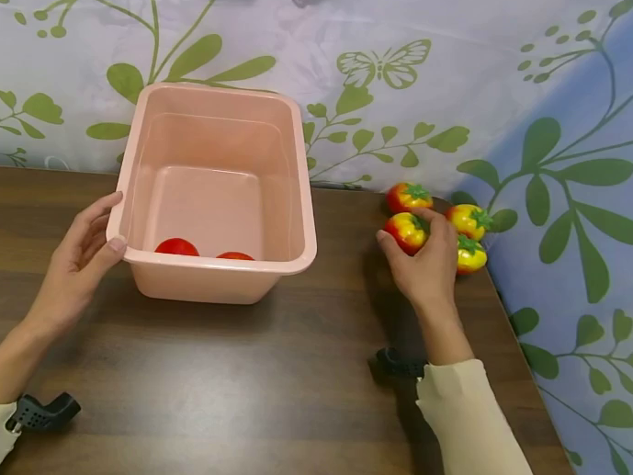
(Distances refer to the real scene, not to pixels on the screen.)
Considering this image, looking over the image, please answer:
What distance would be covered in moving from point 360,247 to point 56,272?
0.471 meters

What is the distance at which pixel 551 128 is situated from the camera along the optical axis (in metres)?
0.675

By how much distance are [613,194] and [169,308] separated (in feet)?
1.848

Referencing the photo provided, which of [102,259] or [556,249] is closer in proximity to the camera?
[102,259]

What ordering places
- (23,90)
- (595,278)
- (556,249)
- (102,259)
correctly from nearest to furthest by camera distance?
1. (102,259)
2. (23,90)
3. (595,278)
4. (556,249)

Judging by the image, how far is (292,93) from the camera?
617 millimetres

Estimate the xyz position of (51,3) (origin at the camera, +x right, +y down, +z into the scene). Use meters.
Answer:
(-0.280, -0.280, 0.396)

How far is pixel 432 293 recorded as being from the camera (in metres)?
0.568

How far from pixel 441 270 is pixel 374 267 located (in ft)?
0.443

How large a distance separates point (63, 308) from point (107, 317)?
0.167 metres

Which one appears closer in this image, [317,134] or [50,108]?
[50,108]

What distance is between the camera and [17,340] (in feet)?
1.199

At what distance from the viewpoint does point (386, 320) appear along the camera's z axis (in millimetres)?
670

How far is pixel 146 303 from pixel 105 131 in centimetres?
29.6

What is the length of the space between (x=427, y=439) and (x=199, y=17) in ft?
2.086

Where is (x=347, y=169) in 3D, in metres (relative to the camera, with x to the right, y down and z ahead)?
(0.051, -0.131, 0.773)

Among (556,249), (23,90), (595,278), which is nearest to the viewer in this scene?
(23,90)

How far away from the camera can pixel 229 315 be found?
601 mm

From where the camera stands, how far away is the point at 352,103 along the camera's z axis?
0.647 meters

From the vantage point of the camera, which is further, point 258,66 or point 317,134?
point 317,134

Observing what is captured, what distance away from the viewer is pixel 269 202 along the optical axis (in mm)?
711

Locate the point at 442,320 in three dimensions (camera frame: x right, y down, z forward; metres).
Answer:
(0.138, 0.103, 0.545)

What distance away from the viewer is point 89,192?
2.182 feet
